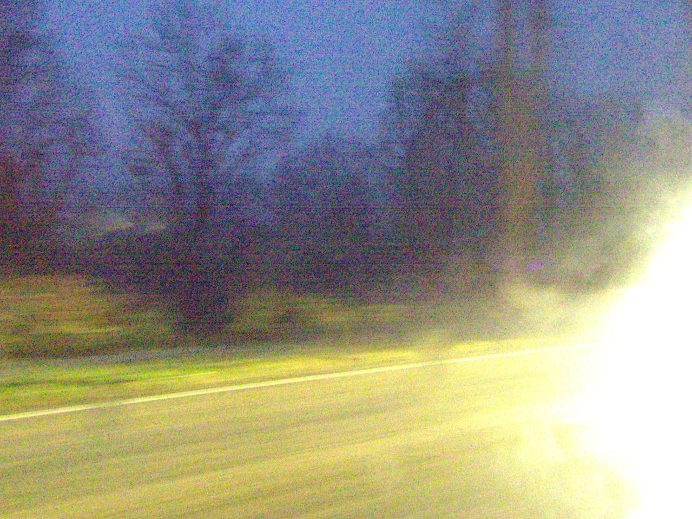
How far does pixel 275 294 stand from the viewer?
1190 centimetres

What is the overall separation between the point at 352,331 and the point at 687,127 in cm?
1475

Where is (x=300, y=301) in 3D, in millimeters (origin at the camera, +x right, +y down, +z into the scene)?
(-1030, 913, 12138)

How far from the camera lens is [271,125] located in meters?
37.0

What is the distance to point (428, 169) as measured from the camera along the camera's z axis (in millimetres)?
44403

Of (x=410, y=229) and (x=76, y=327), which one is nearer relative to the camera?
(x=76, y=327)

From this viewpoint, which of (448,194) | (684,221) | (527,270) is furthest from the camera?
(448,194)

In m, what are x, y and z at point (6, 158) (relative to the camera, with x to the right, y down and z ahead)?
(-20.47, -5.88, 32.58)

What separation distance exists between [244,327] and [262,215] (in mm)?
27146

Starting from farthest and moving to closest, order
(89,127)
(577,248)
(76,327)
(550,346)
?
(577,248) → (89,127) → (76,327) → (550,346)

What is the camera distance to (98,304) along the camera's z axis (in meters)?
9.81

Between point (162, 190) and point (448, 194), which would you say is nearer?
point (162, 190)

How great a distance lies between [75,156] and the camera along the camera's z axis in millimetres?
38045

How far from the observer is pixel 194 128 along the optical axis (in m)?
38.5

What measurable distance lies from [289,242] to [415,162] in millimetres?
12710

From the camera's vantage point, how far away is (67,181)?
41.3 m

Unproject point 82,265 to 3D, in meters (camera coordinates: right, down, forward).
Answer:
(-4.76, 0.11, 9.80)

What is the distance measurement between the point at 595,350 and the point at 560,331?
1002mm

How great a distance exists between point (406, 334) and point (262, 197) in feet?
157

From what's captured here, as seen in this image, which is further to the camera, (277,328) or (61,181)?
(61,181)

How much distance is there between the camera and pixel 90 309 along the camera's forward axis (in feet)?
30.6

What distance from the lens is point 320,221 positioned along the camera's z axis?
4631 cm

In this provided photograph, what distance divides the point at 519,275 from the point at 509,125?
4.14 metres
